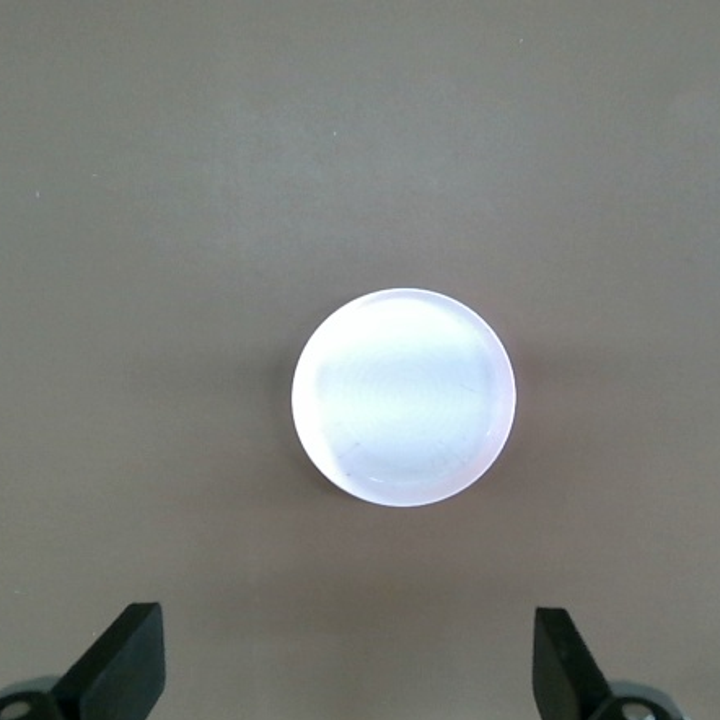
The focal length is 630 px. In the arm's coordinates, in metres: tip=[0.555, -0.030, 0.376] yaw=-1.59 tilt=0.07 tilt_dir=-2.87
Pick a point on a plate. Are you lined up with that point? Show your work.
Plate: pixel (404, 381)
Spot straight below the gripper: (370, 383)
Error right in the image ~ 0.029 m
Error up in the image ~ 0.001 m
Image right, in the arm's axes = (cos(yaw), sin(yaw)) = (cos(-1.59), sin(-1.59)) = (-0.019, -1.000)
Image up, in the arm's axes = (-sin(yaw), cos(yaw)) = (1.000, -0.019)
Move = error right * image right + error up * image up = 0.029 * (-0.019, -1.000) + 0.001 * (1.000, -0.019) = (0.000, -0.029) m
New position = tip + move = (0.555, -0.030) + (0.000, -0.029) = (0.555, -0.059) m
Distance to move = sqrt(0.000**2 + (-0.029)**2) = 0.029 m
Lined up (within 0.02 m)? 0.029 >= 0.02, so no
